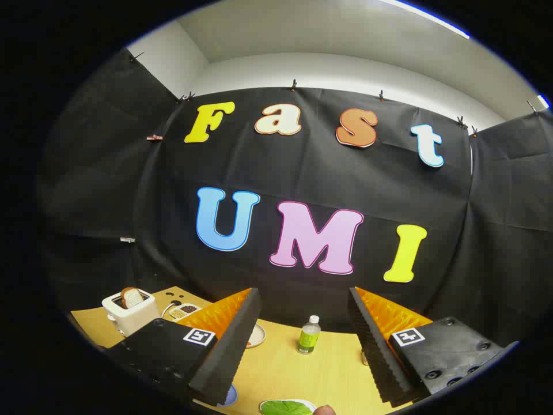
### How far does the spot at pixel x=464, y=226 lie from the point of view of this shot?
0.577 m

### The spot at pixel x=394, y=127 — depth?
0.725 m

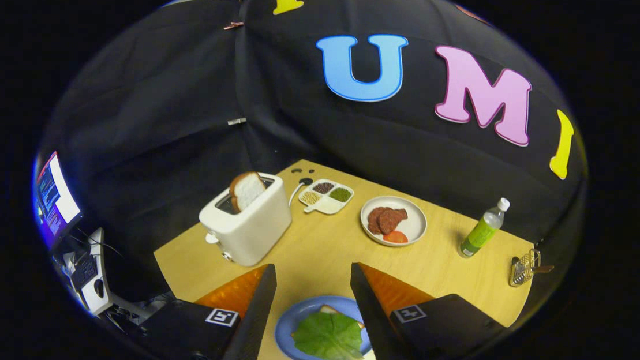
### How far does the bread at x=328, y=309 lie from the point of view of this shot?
0.294 m

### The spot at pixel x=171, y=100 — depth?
0.592 m

